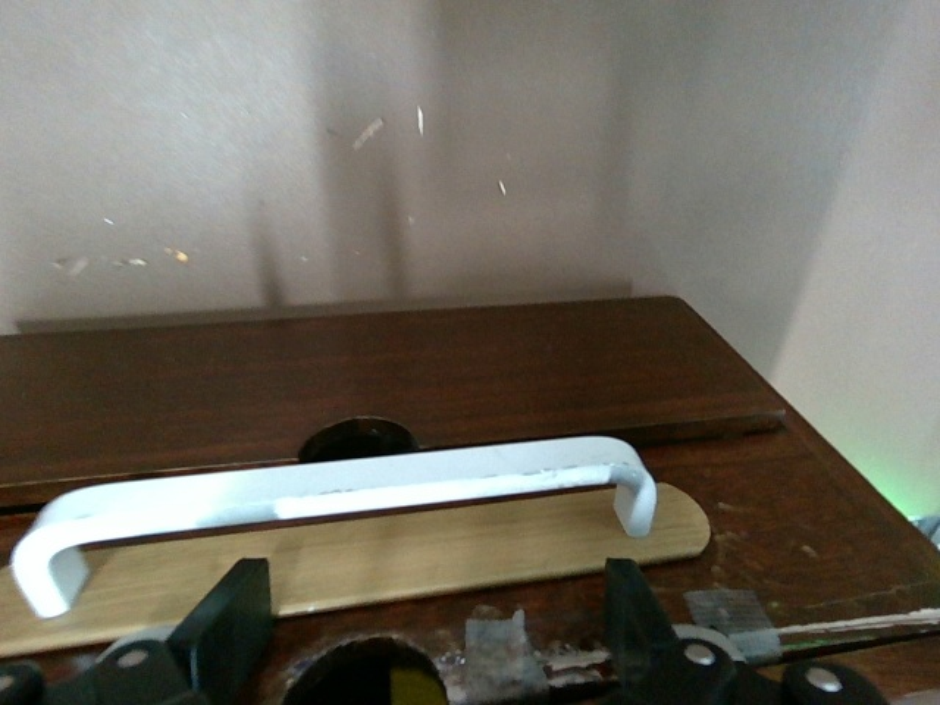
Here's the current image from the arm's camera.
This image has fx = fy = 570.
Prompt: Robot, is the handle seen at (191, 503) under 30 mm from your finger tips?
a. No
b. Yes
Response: a. No

